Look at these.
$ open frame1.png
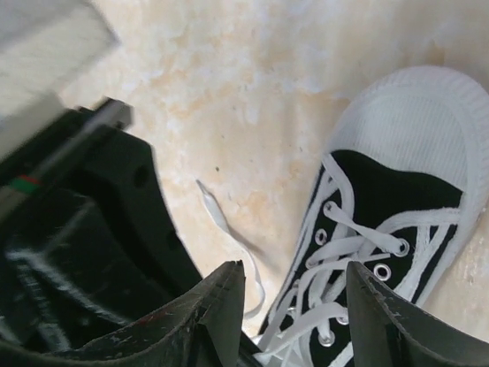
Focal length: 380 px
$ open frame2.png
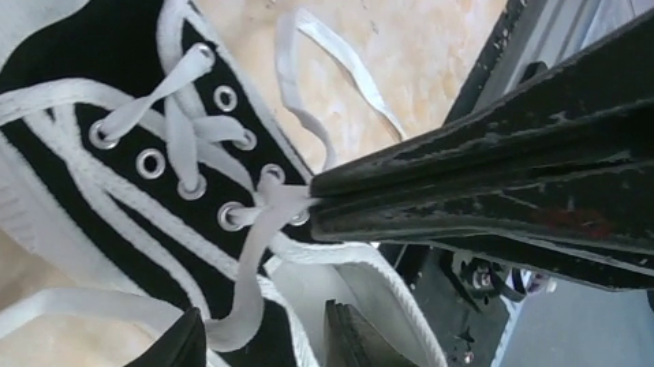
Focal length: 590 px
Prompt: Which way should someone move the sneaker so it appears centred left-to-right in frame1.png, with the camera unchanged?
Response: left

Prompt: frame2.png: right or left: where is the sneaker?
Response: left

